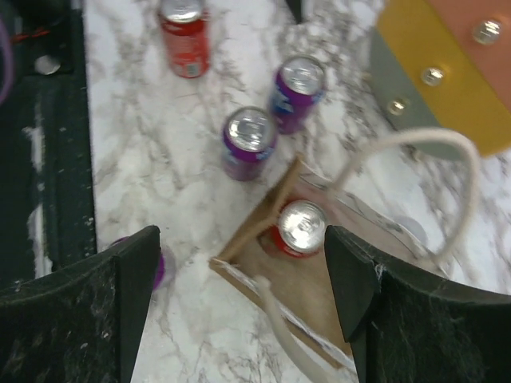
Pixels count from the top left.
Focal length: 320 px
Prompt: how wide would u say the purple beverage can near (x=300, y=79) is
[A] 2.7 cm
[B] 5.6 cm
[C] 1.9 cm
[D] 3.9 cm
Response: B

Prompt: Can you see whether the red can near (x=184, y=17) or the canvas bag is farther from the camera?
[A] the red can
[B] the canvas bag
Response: B

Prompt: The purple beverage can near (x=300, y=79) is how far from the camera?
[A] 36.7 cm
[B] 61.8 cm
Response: A

